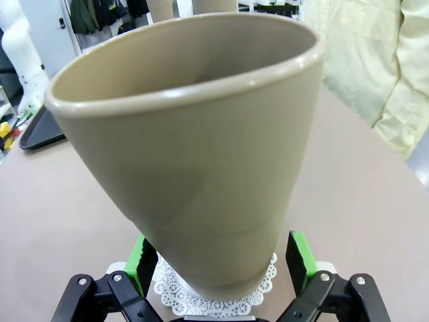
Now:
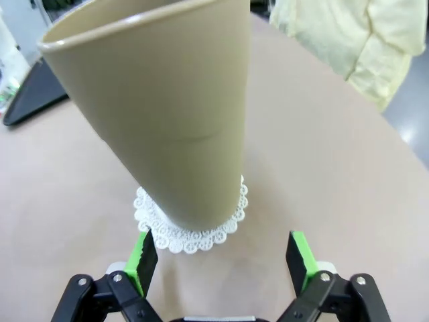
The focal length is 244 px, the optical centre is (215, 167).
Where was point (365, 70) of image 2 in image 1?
[392, 118]
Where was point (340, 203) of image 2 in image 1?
[372, 274]
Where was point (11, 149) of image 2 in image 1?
[24, 177]
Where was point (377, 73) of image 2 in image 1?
[404, 121]
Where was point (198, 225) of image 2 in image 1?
[220, 295]
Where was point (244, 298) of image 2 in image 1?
out of view
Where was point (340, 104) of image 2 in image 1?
[373, 161]
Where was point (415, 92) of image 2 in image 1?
out of view
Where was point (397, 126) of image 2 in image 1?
[416, 170]
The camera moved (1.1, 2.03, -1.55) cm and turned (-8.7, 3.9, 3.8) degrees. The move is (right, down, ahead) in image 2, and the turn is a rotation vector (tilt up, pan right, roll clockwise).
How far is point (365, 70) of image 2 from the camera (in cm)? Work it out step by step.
Same point in image 1: (392, 118)
Lens distortion: too large to triangulate
Estimated depth ≈ 43.8 cm
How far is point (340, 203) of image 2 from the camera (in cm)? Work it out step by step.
Same point in image 1: (372, 274)
Lens distortion: too large to triangulate
Estimated depth ≈ 18.0 cm
